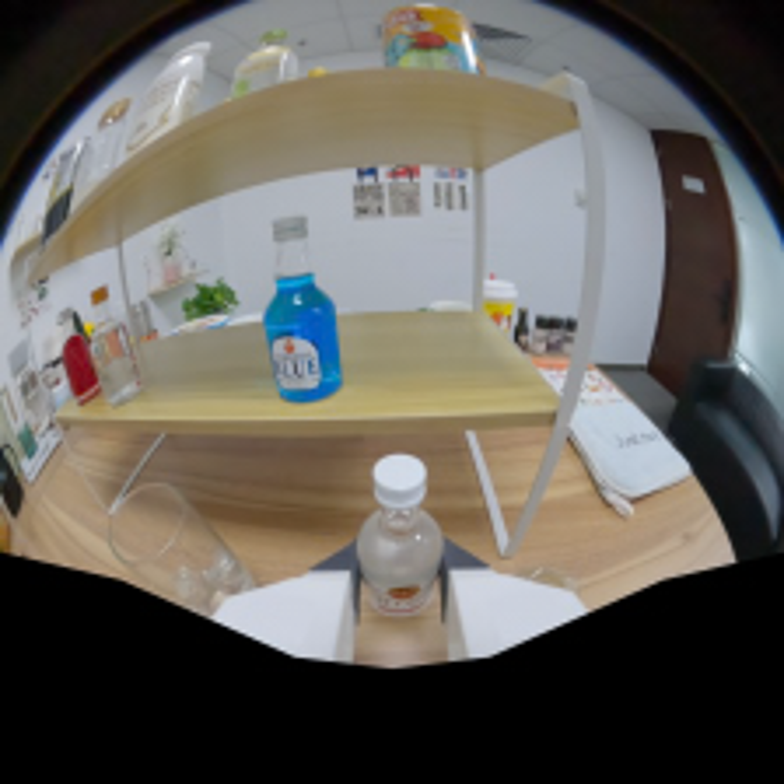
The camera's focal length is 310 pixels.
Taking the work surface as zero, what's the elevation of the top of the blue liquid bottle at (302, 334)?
25.4 cm
